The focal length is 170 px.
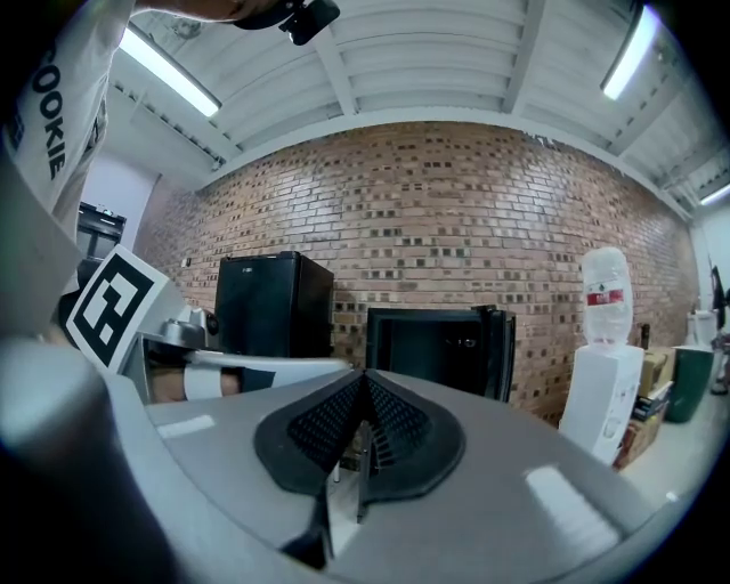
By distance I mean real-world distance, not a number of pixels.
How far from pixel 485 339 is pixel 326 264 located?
830mm

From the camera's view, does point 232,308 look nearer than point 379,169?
Yes

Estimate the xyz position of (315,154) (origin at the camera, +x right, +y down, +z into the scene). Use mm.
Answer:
(-400, -1038, 1121)

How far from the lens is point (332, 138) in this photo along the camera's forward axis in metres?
1.11

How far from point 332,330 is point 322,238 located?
53.4cm

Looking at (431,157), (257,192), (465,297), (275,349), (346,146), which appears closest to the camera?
(275,349)

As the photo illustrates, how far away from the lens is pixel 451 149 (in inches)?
34.89

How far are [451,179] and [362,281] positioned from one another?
0.80 m

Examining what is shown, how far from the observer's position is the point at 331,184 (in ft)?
3.41

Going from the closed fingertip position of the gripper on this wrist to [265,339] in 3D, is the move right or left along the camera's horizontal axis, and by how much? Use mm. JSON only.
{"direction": "left", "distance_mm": 331}

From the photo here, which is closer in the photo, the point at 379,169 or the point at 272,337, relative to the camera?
the point at 272,337

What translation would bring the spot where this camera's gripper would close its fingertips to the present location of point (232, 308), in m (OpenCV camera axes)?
(-0.501, 0.027, 0.446)

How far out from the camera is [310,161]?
1.12 m

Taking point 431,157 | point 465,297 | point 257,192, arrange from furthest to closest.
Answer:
point 257,192 > point 431,157 > point 465,297

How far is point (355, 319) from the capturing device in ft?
2.90

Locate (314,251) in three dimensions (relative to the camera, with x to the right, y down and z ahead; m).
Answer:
(-0.312, -0.215, 0.992)

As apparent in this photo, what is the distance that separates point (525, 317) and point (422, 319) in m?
0.69

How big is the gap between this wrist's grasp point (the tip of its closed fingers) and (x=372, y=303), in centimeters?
77.2

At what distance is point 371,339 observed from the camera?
0.50 metres

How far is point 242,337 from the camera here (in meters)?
0.53

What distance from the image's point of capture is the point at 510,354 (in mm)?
560

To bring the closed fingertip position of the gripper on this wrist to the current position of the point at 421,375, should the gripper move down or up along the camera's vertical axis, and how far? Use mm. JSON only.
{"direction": "down", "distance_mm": 344}

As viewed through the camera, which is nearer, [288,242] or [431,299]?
[431,299]

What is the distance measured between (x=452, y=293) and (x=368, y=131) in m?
1.30

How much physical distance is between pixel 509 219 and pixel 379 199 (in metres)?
0.76

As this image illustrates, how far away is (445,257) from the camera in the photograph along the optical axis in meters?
0.82

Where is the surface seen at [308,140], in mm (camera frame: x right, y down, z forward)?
(-498, -1259, 1173)
